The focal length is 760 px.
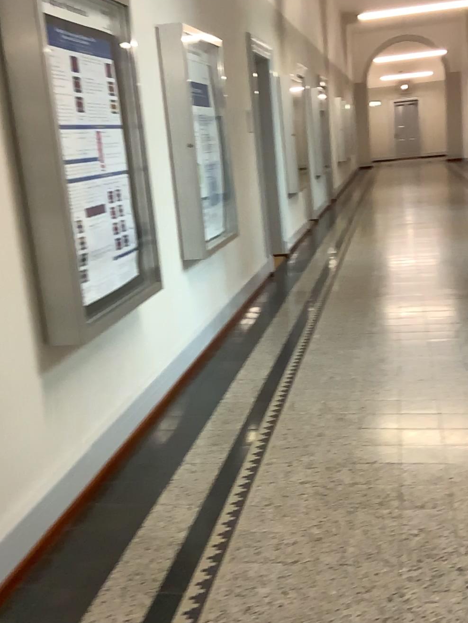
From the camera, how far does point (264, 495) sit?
3.17 meters

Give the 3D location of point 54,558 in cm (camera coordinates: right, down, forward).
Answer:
(-66, 92, 284)

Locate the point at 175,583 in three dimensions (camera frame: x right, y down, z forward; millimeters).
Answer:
(-199, 925, 2609)

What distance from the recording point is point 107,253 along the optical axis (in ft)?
11.7

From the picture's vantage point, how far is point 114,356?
382 centimetres

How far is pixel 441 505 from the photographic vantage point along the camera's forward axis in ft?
9.71

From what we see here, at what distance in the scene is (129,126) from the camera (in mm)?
3857

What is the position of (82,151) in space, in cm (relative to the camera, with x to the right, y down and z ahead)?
(-66, -71, 332)

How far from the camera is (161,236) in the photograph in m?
4.38

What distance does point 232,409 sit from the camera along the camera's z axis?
4181 millimetres

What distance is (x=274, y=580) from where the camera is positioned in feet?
8.45

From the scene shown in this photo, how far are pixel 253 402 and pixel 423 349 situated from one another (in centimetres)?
132

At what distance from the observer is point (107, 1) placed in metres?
3.62

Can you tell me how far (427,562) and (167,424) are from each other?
1844 mm

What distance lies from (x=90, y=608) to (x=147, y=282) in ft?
6.42
